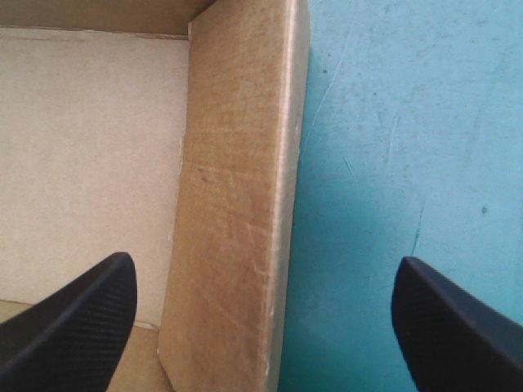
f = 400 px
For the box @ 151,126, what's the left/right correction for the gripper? 2.8 in left
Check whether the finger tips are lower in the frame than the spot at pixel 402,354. no
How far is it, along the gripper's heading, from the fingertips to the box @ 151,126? approx. 5.7 in
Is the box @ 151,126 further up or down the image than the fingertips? up
